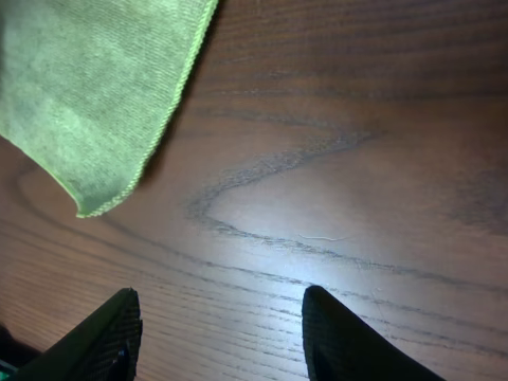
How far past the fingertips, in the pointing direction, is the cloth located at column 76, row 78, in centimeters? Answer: Around 16.9 centimeters.
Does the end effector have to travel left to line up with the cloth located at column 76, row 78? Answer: Yes.
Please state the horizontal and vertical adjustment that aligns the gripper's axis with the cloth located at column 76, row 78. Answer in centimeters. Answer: Left 9.5 centimeters, then up 4.3 centimeters.
